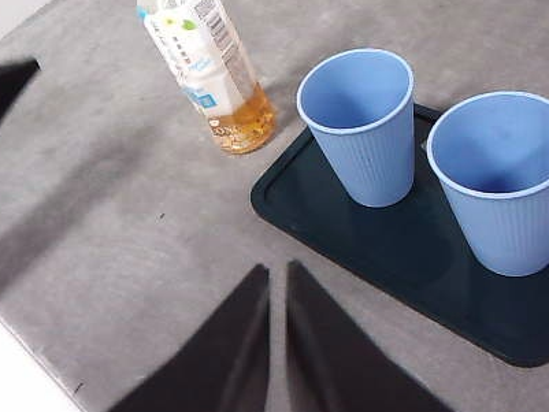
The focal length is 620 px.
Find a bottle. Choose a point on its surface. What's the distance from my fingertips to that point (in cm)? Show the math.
Where the fingertips would meet: pixel (280, 283), depth ~ 12.3 cm
Bottle: pixel (180, 10), depth ~ 47.2 cm
Forward = object depth - fingertip depth = 47.2 - 12.3 = 34.9 cm
Right of the fingertips ~ -7.4 cm
Down from the fingertips ~ -12.5 cm
Distance = sqrt(forward**2 + right**2 + down**2) = sqrt(34.9**2 + (-7.4)**2 + (-12.5)**2) = 37.8 cm
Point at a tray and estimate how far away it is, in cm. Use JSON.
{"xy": [405, 247], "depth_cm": 45.8}
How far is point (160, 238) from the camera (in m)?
0.55
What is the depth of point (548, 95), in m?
0.51
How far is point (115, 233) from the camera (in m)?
0.57
